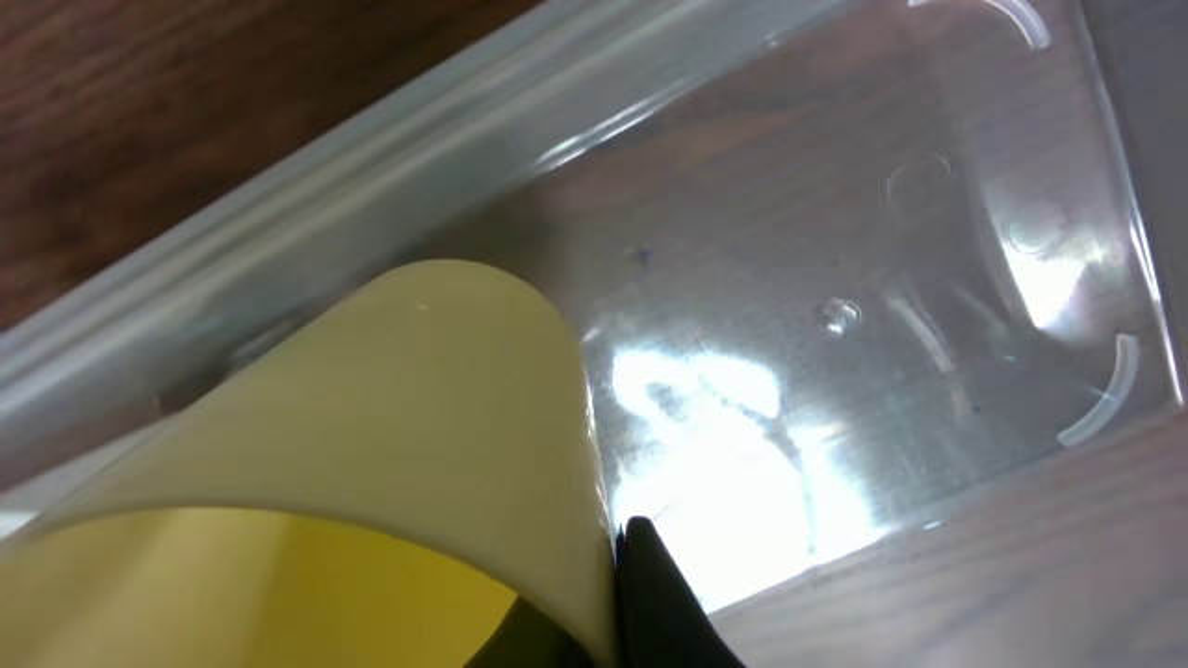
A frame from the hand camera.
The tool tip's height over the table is 9 cm.
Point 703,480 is 0 cm above the table.
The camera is 17 cm above the table.
